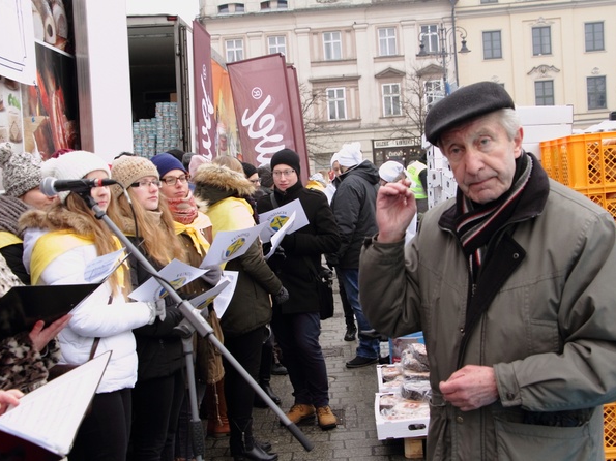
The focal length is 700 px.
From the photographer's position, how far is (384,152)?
155 feet

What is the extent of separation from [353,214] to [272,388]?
1964mm

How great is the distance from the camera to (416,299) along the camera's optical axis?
244cm

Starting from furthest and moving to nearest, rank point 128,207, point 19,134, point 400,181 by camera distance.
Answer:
point 19,134 > point 128,207 > point 400,181

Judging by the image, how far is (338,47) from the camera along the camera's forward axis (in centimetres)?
4763

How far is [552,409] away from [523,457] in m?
0.17

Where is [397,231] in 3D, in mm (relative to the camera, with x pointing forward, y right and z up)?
(2389, 303, -2)

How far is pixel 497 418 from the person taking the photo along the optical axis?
2.12m

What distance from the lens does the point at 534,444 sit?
6.78ft

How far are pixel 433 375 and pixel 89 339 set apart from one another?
1.66 m

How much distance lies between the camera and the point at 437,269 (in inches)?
91.6

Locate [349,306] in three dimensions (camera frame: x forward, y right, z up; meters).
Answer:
(8.75, 0.52, -0.95)

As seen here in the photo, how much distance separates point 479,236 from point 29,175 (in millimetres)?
2530

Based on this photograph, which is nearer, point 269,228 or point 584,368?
point 584,368

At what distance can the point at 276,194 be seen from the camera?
5884 millimetres

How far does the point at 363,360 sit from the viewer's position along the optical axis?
7.40 meters

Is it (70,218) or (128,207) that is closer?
(70,218)

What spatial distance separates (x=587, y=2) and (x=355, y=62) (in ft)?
55.7

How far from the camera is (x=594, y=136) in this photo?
373 centimetres

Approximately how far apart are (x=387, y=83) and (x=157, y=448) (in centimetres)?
4533

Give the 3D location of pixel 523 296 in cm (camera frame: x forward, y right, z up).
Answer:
(208, 64, -19)

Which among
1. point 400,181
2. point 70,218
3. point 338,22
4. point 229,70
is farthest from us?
point 338,22

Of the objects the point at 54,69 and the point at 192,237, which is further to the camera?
the point at 54,69
